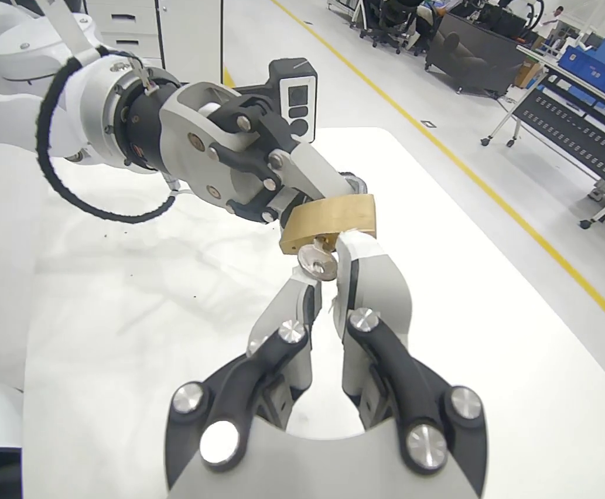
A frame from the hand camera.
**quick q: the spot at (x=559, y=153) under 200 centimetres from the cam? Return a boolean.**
false

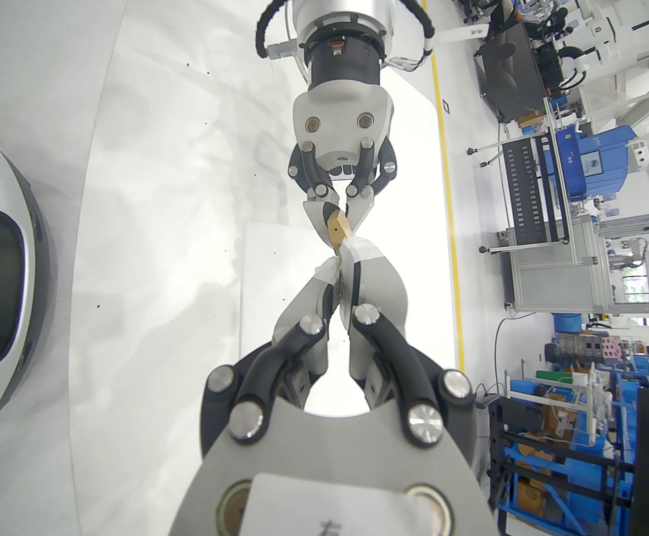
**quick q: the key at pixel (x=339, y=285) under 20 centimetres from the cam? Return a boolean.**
true

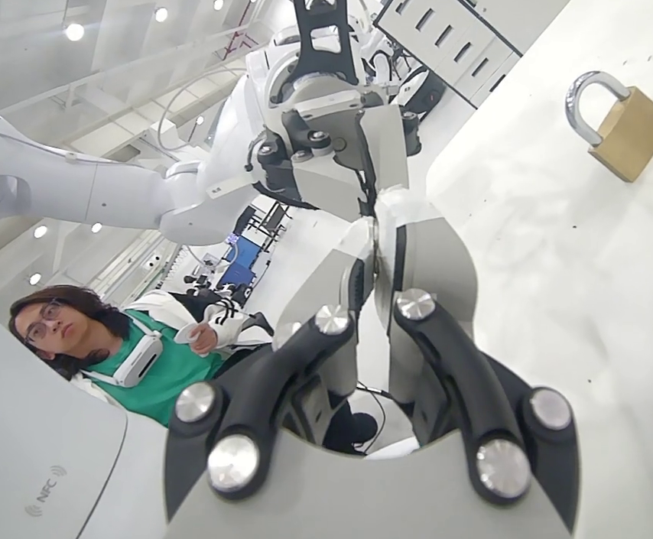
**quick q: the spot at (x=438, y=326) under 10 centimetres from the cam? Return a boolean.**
true

